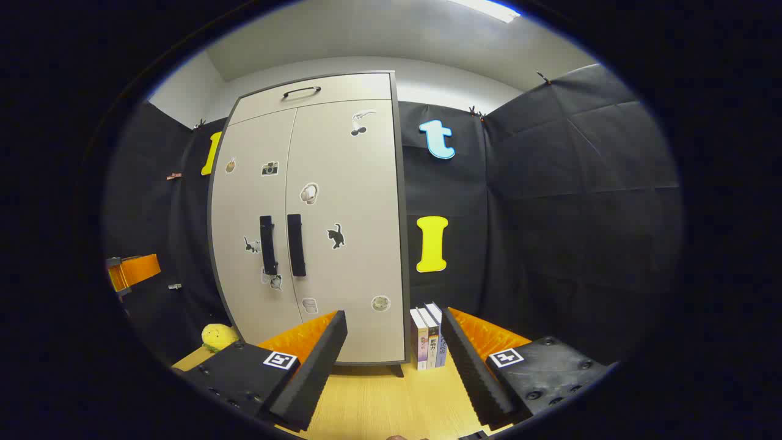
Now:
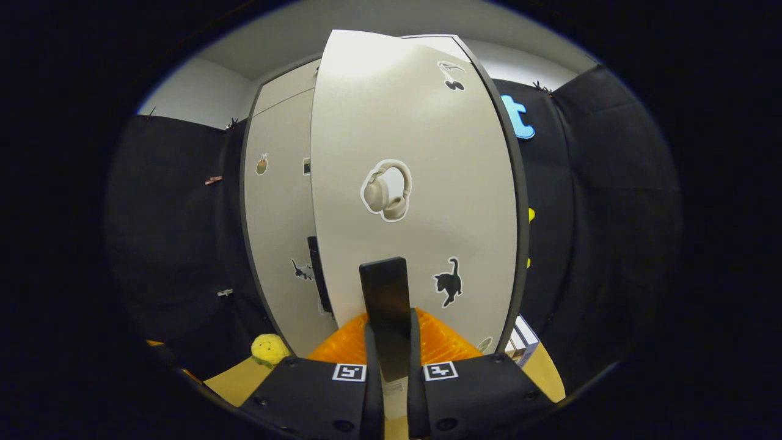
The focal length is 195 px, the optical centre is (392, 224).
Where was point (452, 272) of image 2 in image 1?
[345, 233]
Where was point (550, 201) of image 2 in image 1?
[464, 212]
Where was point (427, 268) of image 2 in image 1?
[330, 227]
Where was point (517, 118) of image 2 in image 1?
[440, 141]
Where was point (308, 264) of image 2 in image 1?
[257, 240]
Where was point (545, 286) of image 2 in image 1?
[463, 284]
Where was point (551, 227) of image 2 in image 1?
[466, 233]
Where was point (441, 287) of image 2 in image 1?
[338, 240]
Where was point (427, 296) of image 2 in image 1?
[330, 243]
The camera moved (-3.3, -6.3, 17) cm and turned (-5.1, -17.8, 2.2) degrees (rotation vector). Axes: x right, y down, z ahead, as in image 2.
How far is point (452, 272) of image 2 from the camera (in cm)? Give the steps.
In image 1: (345, 233)
Lens distortion: too large to triangulate
Estimated depth ≈ 17.4 cm
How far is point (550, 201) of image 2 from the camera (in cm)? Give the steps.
In image 1: (464, 212)
Lens distortion: too large to triangulate
Estimated depth ≈ 61.0 cm
